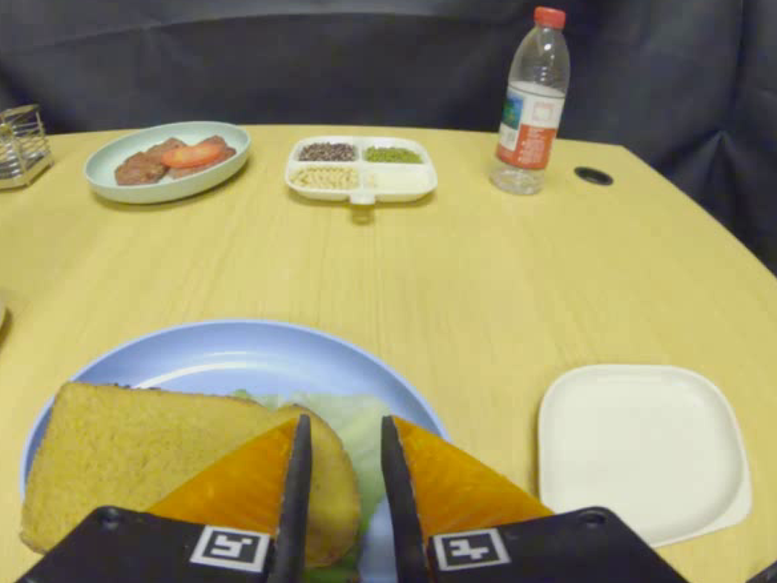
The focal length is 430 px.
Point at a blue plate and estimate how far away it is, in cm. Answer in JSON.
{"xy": [220, 357], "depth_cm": 22.7}
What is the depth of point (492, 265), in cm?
34.4
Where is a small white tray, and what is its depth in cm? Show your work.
Pixel: (390, 181)
Opposite edges: (284, 170), (435, 170)
Apparent size = 435 - 284 = 151 px
Real size ≈ 16.8 cm
Distance from the camera = focal length * real size / apparent size = 430 * 16.8 / 151 = 47.8 cm
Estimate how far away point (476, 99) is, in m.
0.741
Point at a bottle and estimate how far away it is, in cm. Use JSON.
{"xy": [539, 77], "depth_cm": 38.9}
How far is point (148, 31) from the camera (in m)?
0.618
